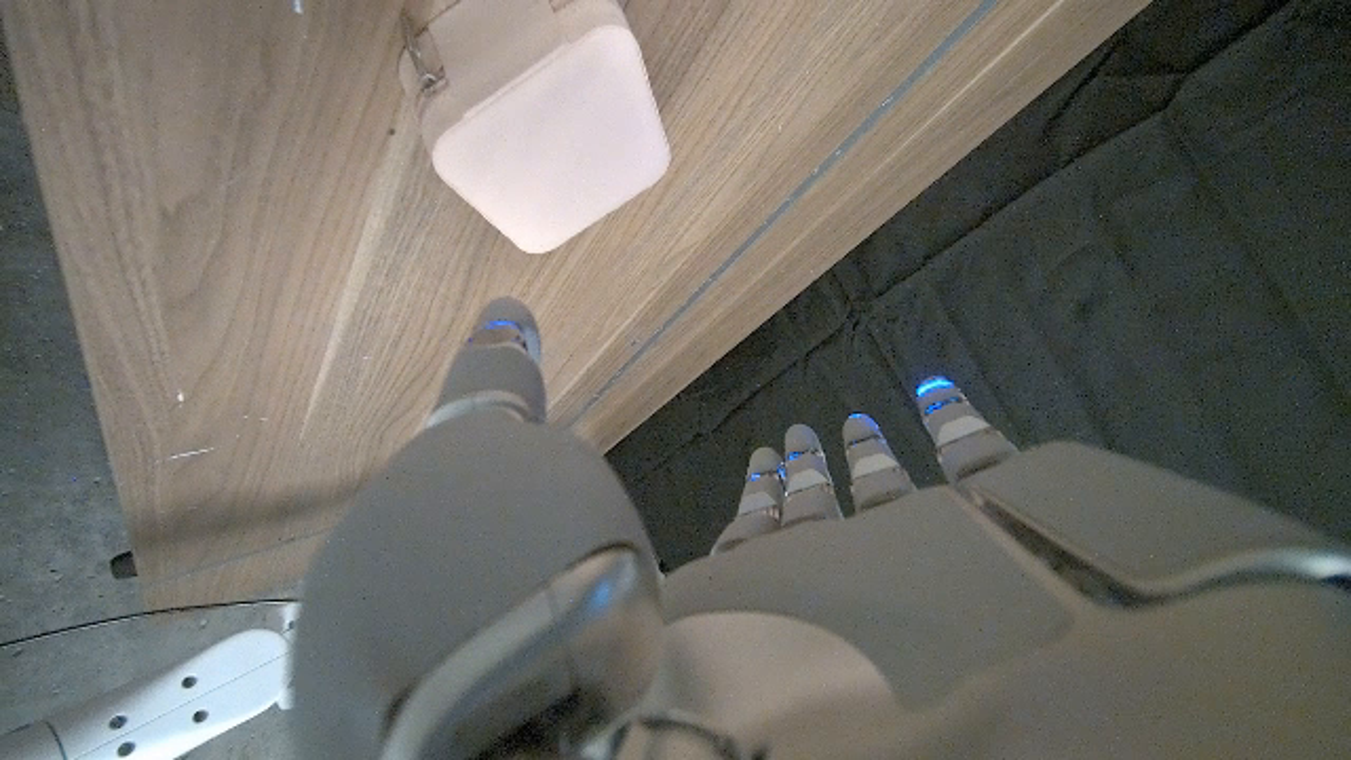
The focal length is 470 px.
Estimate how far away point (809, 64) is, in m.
0.33
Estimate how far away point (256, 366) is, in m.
0.31
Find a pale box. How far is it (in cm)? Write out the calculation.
Pixel: (545, 129)
Opposite edges: (426, 149), (649, 83)
Size in pixels = √((649 - 426)² + (149 - 83)²) = 233 px
True size ≈ 10.0 cm
Distance = focal length × true size / size in pixels = 470 × 10.0 / 233 = 20.2 cm
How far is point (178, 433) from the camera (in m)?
0.33
